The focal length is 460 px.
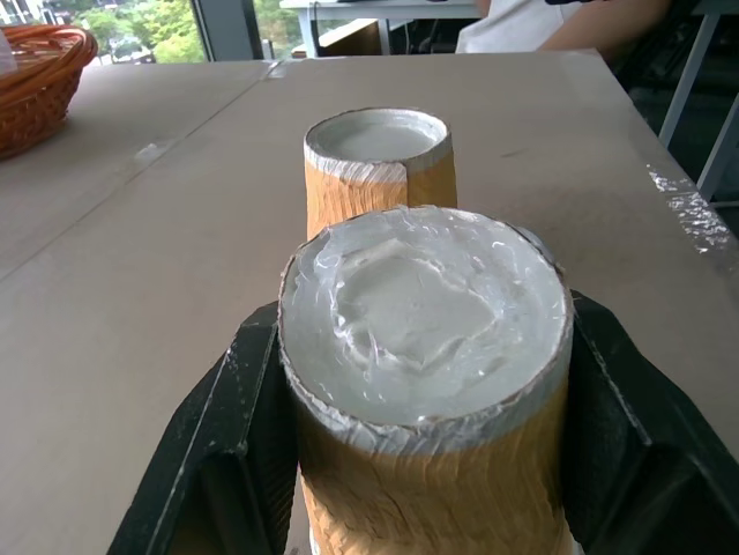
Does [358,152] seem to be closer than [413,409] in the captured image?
No

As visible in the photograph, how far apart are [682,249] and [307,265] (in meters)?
0.226

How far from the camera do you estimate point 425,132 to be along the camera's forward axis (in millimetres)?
166

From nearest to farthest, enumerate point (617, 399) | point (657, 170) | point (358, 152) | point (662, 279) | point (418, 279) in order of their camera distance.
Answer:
point (617, 399) → point (418, 279) → point (358, 152) → point (662, 279) → point (657, 170)

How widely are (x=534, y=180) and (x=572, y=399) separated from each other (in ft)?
0.826

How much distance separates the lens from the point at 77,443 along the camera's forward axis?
0.170 m

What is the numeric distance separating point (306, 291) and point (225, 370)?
0.019 metres

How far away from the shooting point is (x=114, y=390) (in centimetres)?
19.0

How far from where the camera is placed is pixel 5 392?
0.194 metres

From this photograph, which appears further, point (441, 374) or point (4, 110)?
point (4, 110)

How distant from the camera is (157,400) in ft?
0.597

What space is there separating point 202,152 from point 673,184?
1.133 feet

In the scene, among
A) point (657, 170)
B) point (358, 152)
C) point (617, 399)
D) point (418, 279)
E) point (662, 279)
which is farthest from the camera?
point (657, 170)

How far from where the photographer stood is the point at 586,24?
0.617m

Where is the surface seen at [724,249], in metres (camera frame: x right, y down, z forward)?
(0.179, -0.015, 0.226)

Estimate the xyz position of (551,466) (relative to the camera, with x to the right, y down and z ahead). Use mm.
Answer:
(28, 29, 69)

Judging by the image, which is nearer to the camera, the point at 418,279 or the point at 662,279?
the point at 418,279

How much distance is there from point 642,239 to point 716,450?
0.212 meters

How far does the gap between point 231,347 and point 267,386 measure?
1.1 cm

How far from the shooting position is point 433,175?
0.494 feet

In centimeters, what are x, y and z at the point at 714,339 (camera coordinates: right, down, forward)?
(14.0, 2.5, 18.2)

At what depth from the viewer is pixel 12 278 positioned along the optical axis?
0.263m

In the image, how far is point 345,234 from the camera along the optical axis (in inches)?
3.50
